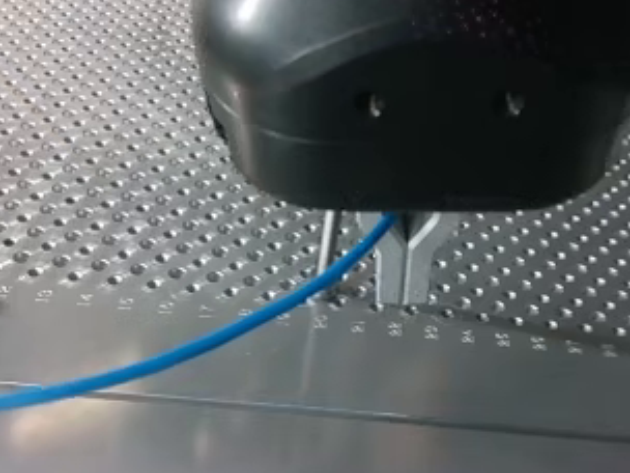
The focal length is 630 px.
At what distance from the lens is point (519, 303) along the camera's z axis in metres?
0.356

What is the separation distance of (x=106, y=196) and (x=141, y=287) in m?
0.080

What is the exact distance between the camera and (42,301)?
1.059ft

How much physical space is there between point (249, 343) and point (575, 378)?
16.9 cm

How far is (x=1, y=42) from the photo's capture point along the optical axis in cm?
51.0

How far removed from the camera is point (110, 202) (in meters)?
0.386

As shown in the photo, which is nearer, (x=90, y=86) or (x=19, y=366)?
(x=19, y=366)

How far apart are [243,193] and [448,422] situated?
193mm

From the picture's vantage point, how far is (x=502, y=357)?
12.78 inches

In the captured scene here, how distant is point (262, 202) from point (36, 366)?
162mm

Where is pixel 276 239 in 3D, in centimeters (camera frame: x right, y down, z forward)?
(-2.3, 0.2, 37.6)

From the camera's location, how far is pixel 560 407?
30.4cm

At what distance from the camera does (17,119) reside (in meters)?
0.439

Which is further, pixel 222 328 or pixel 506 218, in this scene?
pixel 506 218

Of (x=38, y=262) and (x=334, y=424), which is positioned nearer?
(x=334, y=424)

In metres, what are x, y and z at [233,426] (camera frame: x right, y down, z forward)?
(-0.036, 0.084, 0.280)

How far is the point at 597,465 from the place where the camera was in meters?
0.282

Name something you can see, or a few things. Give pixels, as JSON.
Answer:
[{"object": "blue cable", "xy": [168, 355]}]
